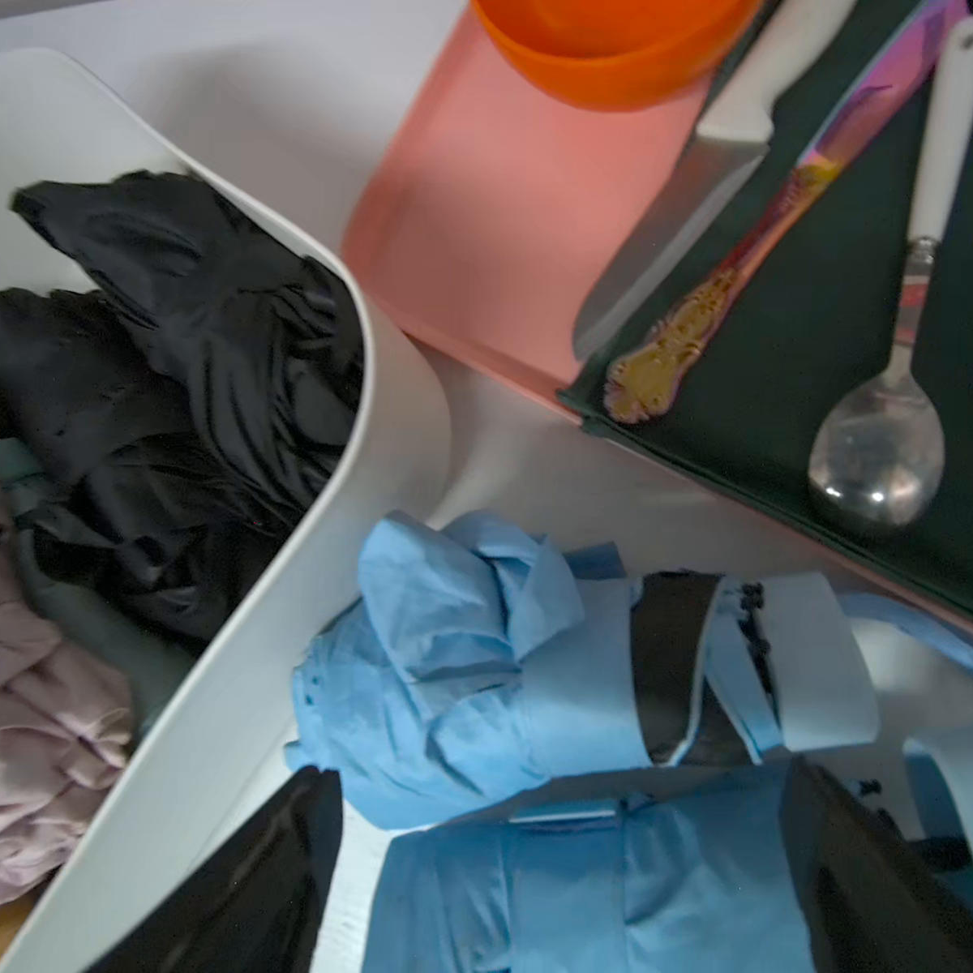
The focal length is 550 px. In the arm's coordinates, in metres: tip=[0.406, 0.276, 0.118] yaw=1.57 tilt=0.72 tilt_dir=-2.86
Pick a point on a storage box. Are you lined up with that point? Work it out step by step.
Storage box: pixel (400, 422)
Spot straight below the gripper: (602, 732)
Error right in the picture: about -0.060 m
Error up in the picture: about 0.081 m
Picture right, in the arm's axes = (cos(yaw), sin(yaw)) = (cos(1.57), sin(1.57)) = (0.001, 1.000)
Picture up, in the arm's axes = (-sin(yaw), cos(yaw)) = (-1.000, 0.001)
Move = error right * picture right + error up * picture up = -0.060 * (0.001, 1.000) + 0.081 * (-1.000, 0.001) = (-0.081, -0.060) m
New position = tip + move = (0.406, 0.276) + (-0.081, -0.060) = (0.325, 0.216) m
Distance to move = sqrt((-0.081)^2 + (-0.060)^2) = 0.101 m
Lined up (within 0.02 m)? 0.101 >= 0.02, so no
